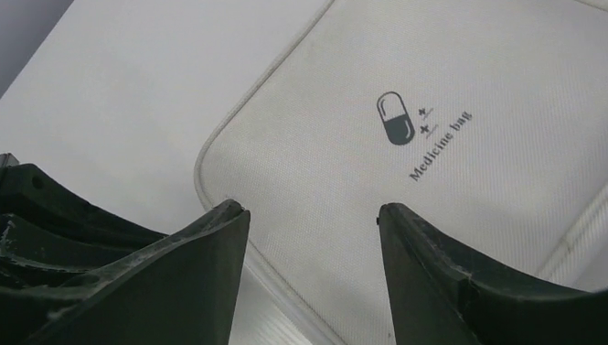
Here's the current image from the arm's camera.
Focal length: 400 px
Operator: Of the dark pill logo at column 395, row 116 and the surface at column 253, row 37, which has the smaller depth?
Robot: dark pill logo at column 395, row 116
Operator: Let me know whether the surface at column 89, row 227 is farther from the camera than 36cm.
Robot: No
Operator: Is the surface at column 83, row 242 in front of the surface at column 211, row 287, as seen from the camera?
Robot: No
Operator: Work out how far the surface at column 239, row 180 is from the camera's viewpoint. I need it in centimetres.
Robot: 26.7
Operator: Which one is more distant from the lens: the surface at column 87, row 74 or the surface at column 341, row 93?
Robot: surface at column 87, row 74
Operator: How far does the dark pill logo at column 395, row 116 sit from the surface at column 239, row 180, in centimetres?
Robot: 11.1
